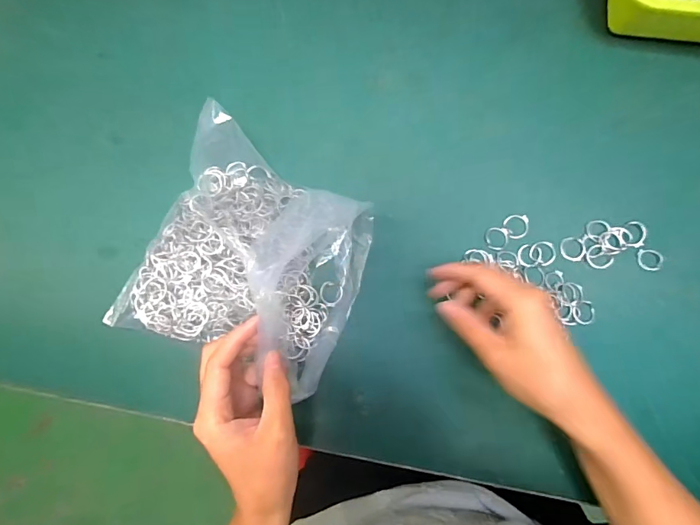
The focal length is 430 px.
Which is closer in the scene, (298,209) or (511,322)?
(511,322)

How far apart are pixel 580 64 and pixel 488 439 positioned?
37.2cm

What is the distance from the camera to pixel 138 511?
44.02 inches

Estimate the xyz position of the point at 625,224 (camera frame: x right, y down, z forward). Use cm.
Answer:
(25.2, -3.5, 39.6)

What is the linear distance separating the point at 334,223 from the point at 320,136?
10.2 centimetres

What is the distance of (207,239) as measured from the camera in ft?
1.204

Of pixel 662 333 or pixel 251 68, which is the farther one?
pixel 251 68

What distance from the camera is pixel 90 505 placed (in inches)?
42.92

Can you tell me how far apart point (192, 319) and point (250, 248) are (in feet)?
0.252

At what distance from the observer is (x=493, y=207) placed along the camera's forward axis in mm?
401

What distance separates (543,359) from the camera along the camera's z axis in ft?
0.893

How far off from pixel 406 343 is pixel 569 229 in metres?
0.182

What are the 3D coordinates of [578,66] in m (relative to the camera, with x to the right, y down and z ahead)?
(0.227, -0.195, 0.431)

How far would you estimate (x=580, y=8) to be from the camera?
44.2cm

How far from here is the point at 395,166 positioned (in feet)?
1.354

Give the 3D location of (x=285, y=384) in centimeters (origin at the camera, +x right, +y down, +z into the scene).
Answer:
(-4.3, 8.1, 28.8)

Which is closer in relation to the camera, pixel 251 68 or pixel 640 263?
pixel 640 263

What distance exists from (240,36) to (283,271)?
25.5 cm

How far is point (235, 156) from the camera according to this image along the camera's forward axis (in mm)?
376

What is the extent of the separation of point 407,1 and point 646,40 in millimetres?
248

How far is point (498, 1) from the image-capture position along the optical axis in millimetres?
445

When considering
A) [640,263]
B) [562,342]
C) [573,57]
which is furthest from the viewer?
[573,57]

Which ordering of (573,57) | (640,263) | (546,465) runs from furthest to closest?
(573,57) > (640,263) > (546,465)
